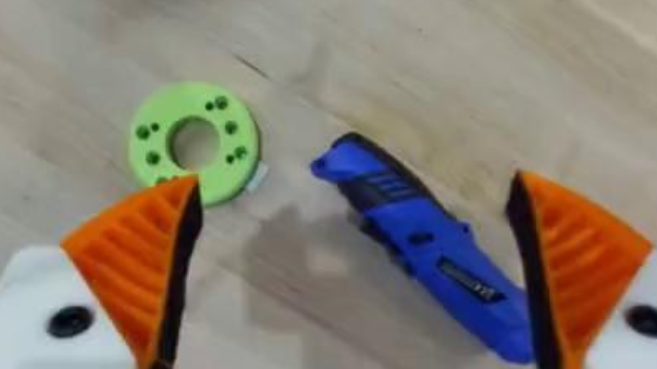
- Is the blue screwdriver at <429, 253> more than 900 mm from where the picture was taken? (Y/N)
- N.
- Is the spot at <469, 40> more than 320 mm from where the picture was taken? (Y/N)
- Y.
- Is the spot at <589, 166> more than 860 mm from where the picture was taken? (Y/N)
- N.
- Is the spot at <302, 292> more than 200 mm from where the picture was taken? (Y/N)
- Y.
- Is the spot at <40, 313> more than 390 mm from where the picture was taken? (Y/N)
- N.
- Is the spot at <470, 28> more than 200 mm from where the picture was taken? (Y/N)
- Y.
